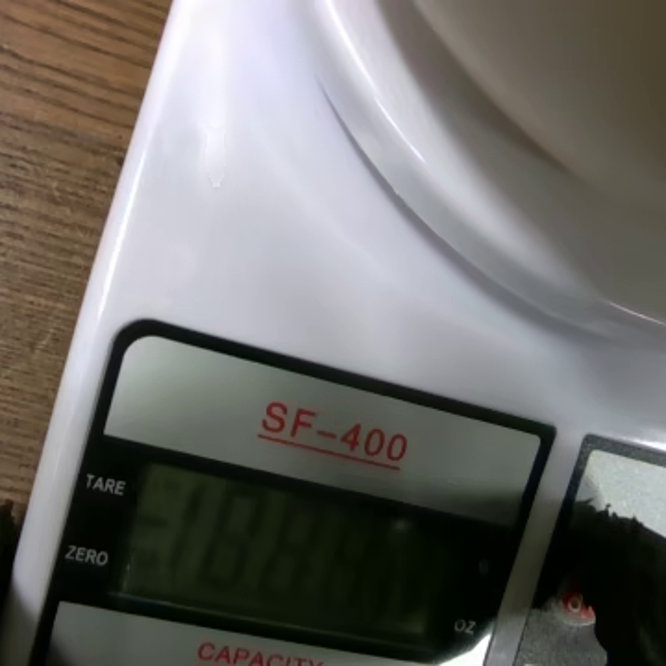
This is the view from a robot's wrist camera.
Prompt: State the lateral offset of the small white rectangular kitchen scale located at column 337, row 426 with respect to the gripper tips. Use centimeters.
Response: right by 0.4 cm

